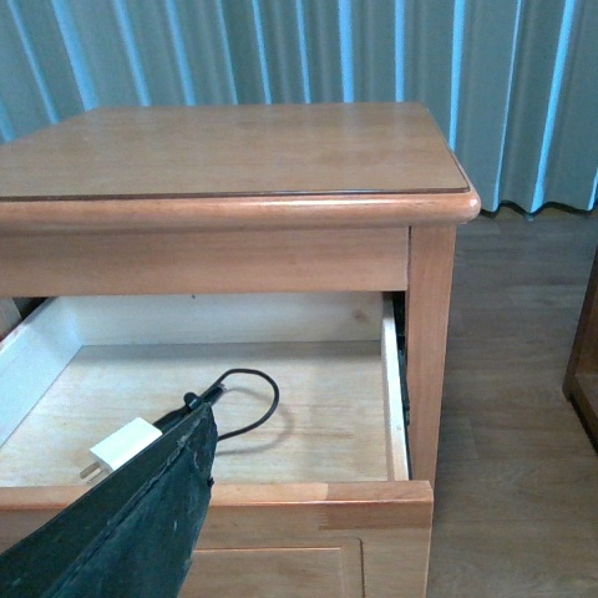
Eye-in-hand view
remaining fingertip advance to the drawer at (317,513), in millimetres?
Estimated 95 millimetres.
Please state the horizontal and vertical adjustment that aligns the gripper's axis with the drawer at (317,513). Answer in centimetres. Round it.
Move 4 centimetres to the left and 16 centimetres down.
